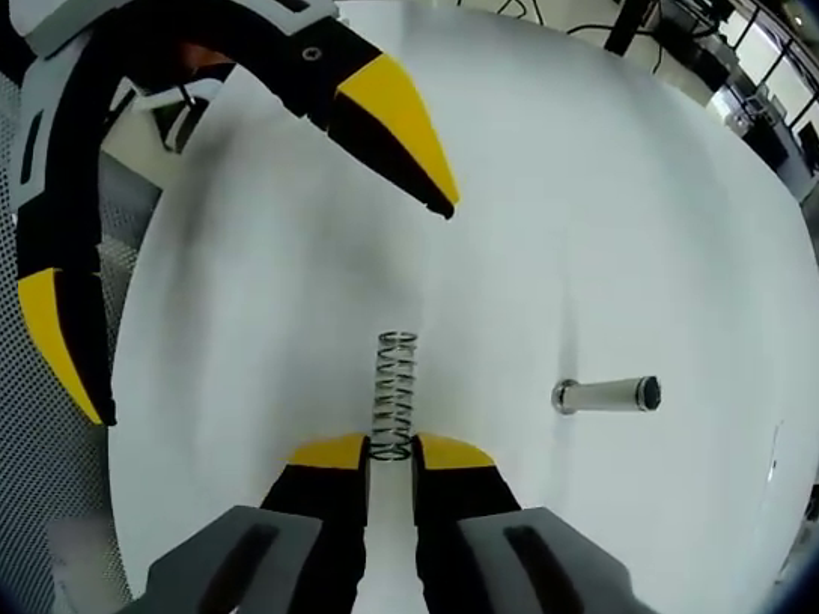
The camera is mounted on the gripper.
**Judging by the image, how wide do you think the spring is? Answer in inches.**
0.6 inches

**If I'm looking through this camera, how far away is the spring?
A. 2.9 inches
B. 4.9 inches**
B.

